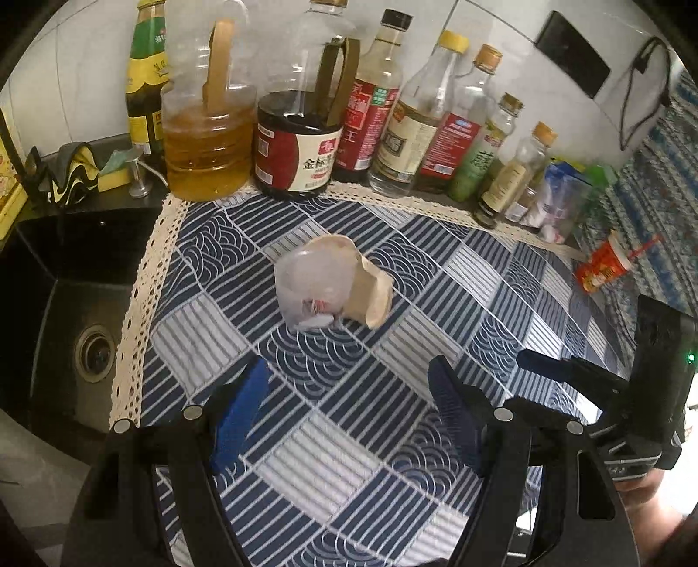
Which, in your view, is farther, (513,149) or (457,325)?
(513,149)

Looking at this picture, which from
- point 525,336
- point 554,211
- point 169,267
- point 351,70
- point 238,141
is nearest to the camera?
point 351,70

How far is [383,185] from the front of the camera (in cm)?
34.6

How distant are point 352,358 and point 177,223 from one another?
0.24m

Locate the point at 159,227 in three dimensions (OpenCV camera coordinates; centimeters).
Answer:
(-21.7, -7.3, 24.6)

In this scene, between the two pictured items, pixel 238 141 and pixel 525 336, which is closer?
pixel 238 141

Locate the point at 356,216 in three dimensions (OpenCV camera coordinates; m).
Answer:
(0.008, -0.093, 0.327)

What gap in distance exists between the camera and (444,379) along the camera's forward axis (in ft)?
0.33

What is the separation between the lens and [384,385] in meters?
0.23

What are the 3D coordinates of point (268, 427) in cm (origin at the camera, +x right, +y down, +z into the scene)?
(-6.5, 10.8, 18.7)

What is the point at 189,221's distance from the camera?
0.26 metres

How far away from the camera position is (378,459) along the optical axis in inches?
7.64

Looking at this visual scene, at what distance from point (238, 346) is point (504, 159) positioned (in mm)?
436

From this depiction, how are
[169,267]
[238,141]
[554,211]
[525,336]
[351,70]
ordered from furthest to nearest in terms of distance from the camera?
[554,211] > [525,336] > [238,141] > [169,267] > [351,70]

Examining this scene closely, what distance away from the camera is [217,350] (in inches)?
8.13

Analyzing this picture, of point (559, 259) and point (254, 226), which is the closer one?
point (254, 226)

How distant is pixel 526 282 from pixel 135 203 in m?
0.57

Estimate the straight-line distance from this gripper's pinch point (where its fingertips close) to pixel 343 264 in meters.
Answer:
0.10

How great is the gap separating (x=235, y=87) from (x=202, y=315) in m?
0.23

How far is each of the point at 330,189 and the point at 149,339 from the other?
27.9 centimetres

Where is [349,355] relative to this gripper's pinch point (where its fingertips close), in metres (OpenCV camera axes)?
(0.000, 0.023, 0.107)

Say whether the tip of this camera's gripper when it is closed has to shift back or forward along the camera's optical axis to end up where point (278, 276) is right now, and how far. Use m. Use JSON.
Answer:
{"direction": "forward", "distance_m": 0.063}

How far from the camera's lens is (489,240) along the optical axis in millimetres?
379

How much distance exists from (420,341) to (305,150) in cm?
23.0

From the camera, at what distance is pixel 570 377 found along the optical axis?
16.8 cm

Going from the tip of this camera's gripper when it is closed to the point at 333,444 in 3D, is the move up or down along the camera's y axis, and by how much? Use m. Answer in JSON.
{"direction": "down", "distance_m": 0.089}

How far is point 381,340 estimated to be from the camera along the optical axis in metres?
0.25
